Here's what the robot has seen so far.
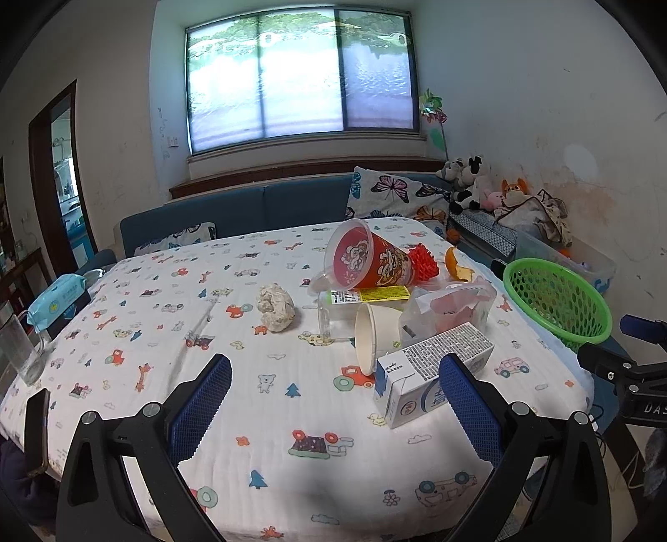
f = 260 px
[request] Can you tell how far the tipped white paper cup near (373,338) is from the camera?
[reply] 232 mm
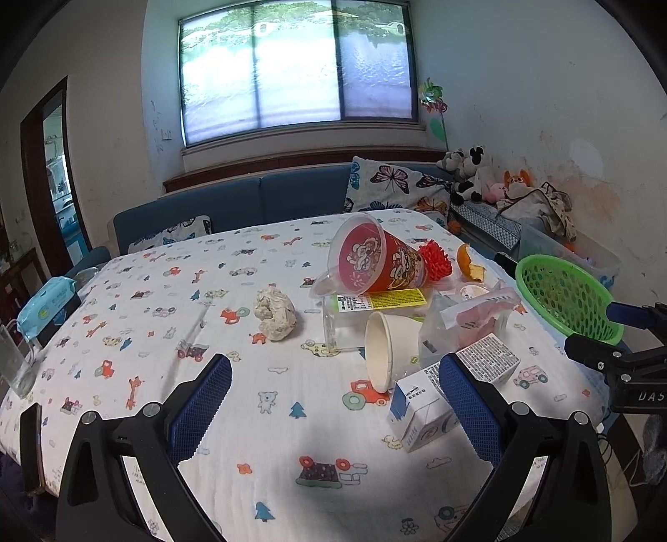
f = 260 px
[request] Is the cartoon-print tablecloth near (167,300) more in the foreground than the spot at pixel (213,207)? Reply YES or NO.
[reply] YES
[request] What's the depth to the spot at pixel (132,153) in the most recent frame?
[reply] 1109 mm
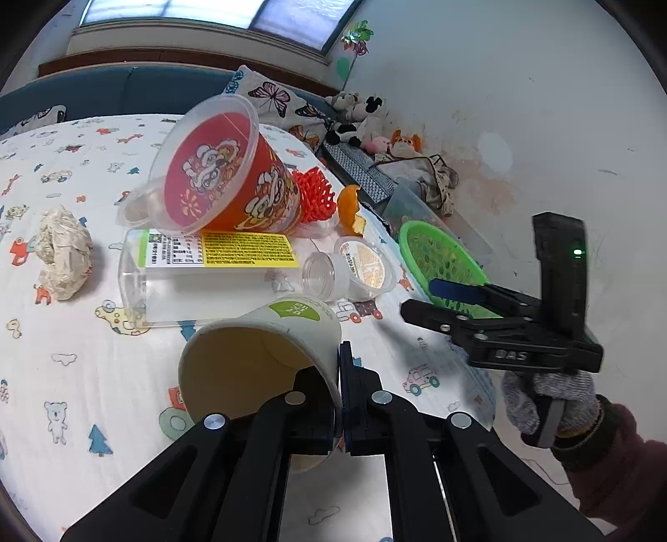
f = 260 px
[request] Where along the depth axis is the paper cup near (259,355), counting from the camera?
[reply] 140 mm
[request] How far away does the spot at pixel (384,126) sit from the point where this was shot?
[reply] 1195 mm
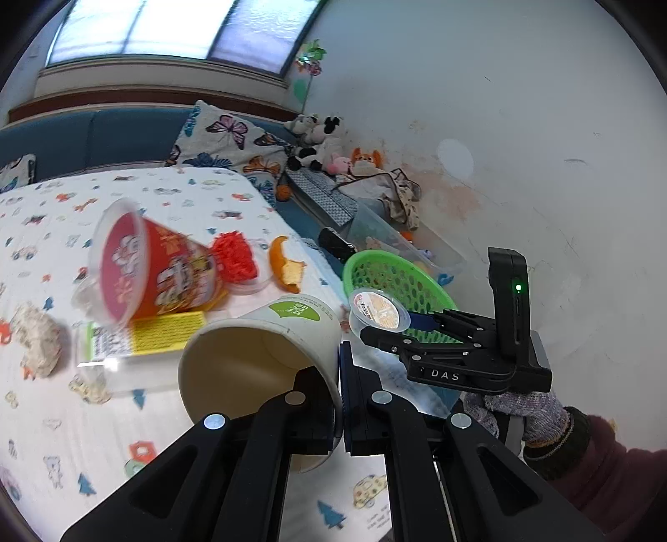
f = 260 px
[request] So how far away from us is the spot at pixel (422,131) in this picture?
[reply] 981 mm
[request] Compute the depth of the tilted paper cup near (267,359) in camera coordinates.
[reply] 143 mm
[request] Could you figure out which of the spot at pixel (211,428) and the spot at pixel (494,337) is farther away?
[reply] the spot at pixel (494,337)
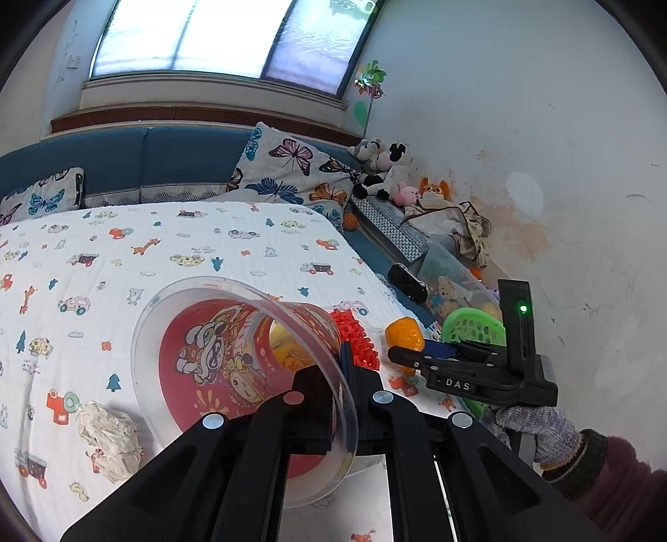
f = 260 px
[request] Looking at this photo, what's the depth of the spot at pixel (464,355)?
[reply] 254 mm
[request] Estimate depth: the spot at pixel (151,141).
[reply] 770 mm
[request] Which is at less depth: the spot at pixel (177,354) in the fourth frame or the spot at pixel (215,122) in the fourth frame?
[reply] the spot at pixel (177,354) in the fourth frame
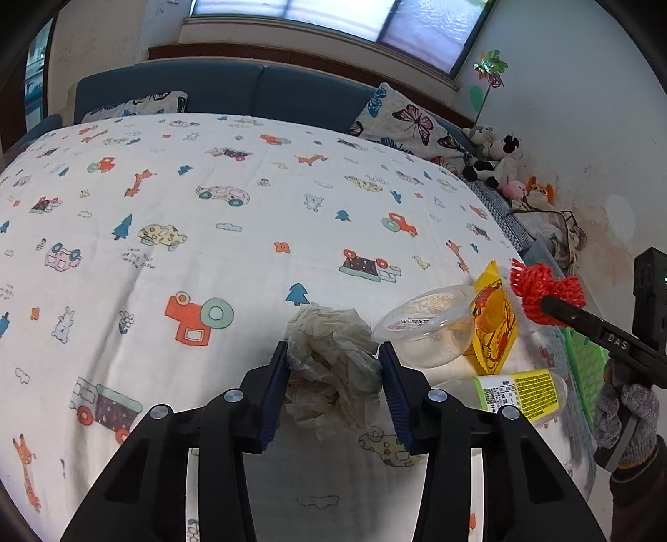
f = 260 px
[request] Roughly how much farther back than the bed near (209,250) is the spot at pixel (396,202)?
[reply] 131 mm
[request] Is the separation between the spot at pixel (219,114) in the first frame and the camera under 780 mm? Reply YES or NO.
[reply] NO
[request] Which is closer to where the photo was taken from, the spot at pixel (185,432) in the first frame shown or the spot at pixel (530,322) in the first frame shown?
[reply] the spot at pixel (185,432) in the first frame shown
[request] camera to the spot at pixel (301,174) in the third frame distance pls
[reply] 251 mm
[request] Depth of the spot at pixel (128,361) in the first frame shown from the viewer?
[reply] 280 mm
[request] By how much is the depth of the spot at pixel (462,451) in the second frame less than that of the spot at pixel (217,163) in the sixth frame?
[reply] 79 mm
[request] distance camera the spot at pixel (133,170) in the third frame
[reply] 217 mm
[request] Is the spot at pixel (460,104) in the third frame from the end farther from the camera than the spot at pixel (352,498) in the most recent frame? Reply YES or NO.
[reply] YES
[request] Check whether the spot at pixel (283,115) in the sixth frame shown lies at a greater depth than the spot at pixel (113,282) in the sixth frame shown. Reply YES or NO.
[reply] YES
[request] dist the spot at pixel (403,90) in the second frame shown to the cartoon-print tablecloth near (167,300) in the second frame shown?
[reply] 2345 mm
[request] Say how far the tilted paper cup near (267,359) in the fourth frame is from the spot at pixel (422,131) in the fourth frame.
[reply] 1207 mm
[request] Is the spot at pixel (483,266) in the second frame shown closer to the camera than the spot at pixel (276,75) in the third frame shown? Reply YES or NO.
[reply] YES
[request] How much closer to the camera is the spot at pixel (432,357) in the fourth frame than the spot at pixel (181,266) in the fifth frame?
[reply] 124 mm
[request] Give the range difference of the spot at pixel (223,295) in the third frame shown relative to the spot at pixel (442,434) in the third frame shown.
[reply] 116 mm
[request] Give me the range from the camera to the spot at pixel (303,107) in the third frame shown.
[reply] 1041 mm
